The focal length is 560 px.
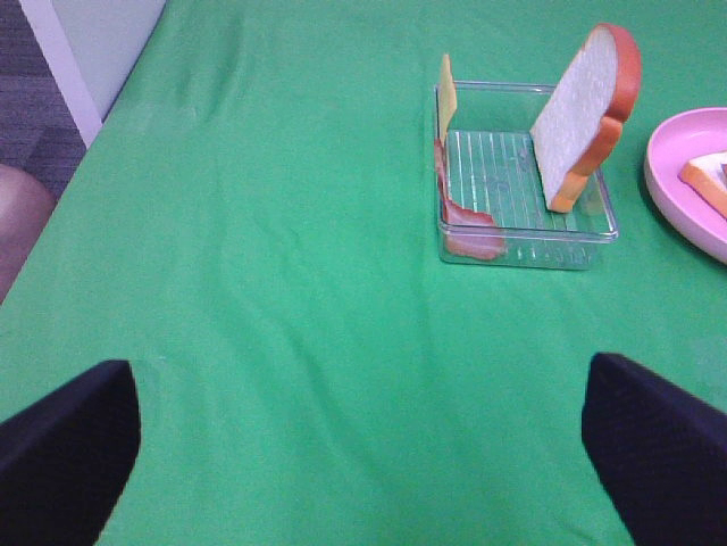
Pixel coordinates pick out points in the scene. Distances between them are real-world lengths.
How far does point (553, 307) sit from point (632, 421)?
0.348 metres

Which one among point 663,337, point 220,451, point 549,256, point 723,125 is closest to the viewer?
point 220,451

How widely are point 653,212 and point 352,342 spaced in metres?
0.300

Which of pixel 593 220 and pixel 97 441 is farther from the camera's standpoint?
pixel 593 220

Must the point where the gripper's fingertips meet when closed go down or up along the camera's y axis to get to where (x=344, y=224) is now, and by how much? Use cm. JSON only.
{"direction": "up", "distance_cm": 5.2}

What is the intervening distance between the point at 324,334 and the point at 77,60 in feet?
1.203

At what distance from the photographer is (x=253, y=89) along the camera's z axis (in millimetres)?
612

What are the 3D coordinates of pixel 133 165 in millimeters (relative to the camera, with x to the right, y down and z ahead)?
(-214, -78, 530)

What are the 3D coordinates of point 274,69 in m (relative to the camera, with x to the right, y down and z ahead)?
(-0.098, -0.201, 0.636)

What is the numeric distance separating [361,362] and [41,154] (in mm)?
1651

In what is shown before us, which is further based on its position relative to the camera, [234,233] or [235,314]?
[234,233]

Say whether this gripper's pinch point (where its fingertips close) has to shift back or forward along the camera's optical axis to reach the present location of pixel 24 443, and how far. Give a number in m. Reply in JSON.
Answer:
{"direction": "back", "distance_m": 0.037}

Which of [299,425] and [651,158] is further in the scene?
[651,158]

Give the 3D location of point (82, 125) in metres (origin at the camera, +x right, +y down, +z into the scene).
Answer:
(-0.291, -0.128, 0.590)

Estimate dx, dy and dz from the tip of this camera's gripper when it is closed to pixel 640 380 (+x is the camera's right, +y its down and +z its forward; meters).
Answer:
(0.051, -0.008, -0.017)

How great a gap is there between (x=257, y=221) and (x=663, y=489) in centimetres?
42.2

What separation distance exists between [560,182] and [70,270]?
408 mm

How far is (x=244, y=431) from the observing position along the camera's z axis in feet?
1.209

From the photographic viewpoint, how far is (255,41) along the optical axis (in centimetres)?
67.4

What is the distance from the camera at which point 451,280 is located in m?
0.451

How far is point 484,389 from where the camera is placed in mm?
390

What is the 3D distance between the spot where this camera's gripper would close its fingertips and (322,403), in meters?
0.272

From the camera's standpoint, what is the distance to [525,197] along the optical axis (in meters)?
0.512

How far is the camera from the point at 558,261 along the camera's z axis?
1.510 feet

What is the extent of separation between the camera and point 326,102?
599 millimetres

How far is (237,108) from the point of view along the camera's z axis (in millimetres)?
589

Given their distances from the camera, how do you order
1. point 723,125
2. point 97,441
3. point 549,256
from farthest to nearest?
point 723,125, point 549,256, point 97,441
